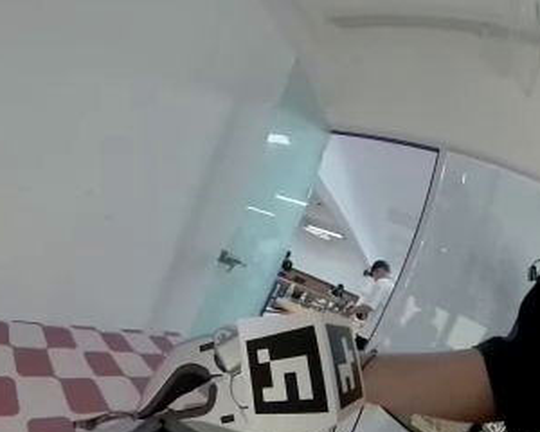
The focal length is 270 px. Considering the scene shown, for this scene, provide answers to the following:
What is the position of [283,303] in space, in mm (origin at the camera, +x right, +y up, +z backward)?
(177, -923, -2942)

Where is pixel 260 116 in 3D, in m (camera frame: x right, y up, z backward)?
(-0.039, 0.606, -1.728)

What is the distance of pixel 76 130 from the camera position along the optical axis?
0.856 meters

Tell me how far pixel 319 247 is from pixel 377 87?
2164mm

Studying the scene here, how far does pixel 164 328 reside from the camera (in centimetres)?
142.5

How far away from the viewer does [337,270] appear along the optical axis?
379.3 centimetres

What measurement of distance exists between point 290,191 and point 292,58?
925mm

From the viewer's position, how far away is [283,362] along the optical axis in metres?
0.161

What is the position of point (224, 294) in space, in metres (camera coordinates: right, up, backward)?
(-0.283, -0.509, -1.744)

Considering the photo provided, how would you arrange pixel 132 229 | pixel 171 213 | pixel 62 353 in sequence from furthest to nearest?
pixel 171 213 > pixel 132 229 > pixel 62 353

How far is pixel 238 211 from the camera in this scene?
5.712ft

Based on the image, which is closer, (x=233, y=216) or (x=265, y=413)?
(x=265, y=413)

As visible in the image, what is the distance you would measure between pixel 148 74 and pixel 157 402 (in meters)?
1.245

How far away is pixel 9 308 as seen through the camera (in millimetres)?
682

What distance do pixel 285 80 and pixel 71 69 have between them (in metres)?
1.368

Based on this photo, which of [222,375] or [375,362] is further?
[375,362]

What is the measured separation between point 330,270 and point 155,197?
3.044m

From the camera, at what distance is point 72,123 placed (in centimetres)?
84.0

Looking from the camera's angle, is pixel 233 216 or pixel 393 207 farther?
pixel 393 207

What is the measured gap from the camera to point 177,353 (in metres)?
0.216

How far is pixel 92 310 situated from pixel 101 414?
956 millimetres

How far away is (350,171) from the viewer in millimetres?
3105

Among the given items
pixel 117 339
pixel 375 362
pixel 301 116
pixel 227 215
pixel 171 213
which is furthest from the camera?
pixel 301 116
